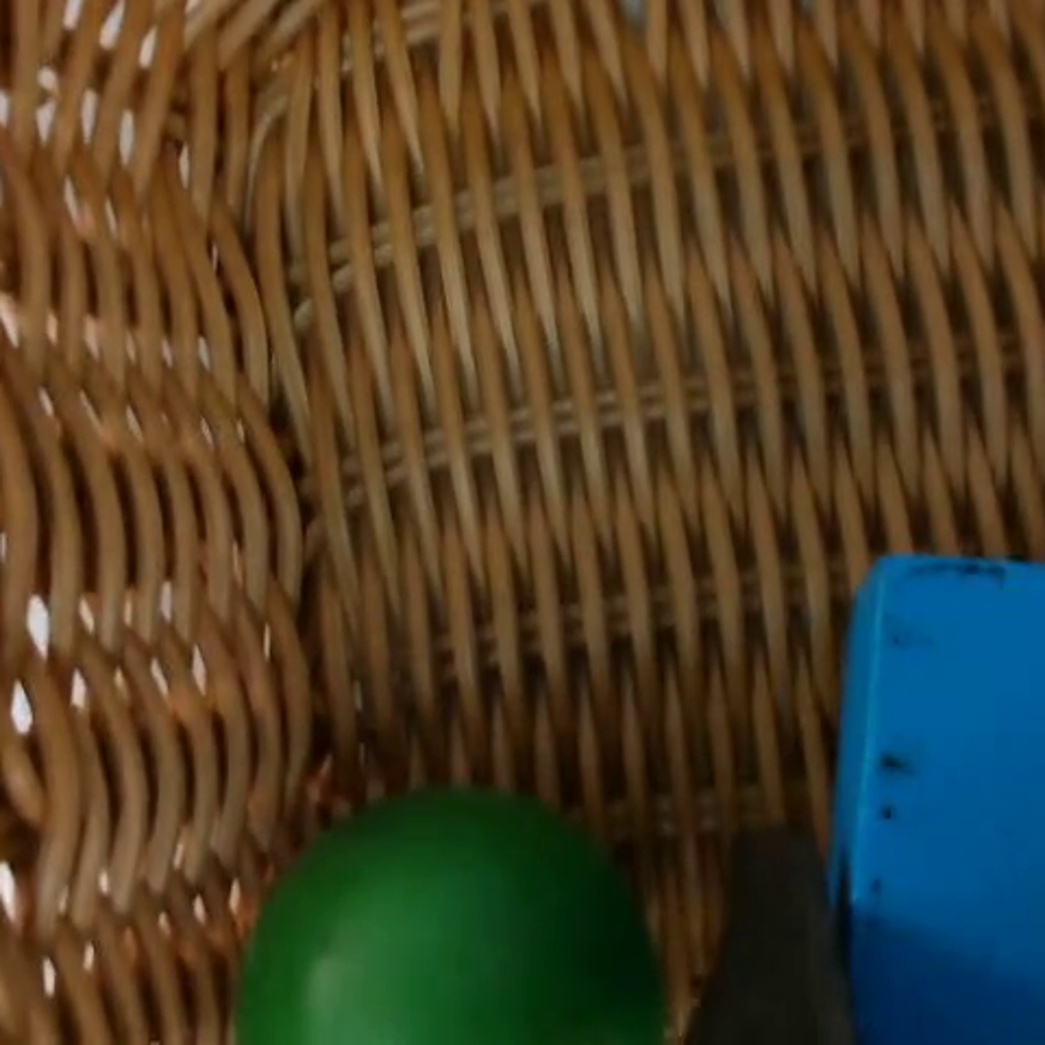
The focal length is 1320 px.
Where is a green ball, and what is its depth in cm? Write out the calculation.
Location: (453, 915)
Edges: (260, 917), (641, 917)
Size in pixels = 641 - 260 = 381 px
Physical size ≈ 3.7 cm
Depth = focal length · physical size / size in pixels = 1320 · 3.7 / 381 = 12.8 cm
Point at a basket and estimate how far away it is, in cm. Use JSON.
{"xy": [434, 392], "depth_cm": 16.6}
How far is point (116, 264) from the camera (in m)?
0.15
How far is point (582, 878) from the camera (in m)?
0.13
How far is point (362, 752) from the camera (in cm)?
16.6
